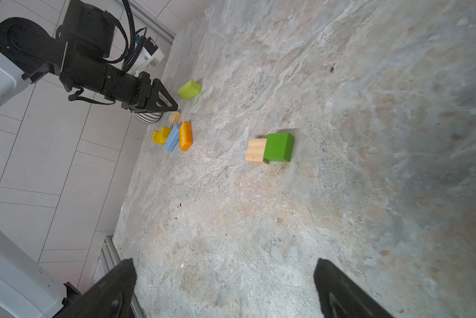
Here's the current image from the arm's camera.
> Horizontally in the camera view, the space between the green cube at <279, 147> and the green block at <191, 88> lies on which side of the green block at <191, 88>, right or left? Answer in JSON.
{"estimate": "right"}
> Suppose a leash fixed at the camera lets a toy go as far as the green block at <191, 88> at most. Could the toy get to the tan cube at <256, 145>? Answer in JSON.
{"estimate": "yes"}
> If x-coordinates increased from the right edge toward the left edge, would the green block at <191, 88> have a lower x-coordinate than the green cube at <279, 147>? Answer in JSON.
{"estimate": "no"}
